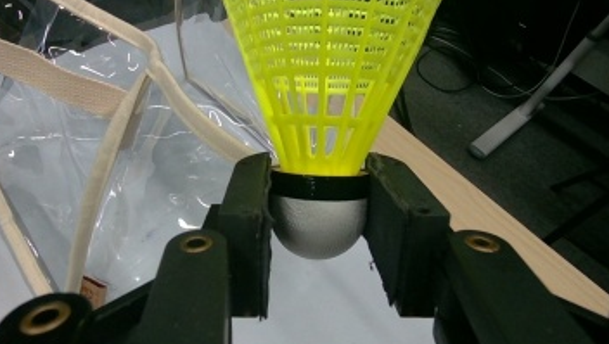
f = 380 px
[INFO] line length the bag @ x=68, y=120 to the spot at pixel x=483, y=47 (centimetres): 179.7
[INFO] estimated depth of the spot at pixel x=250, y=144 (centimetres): 40.1
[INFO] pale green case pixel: Not visible.
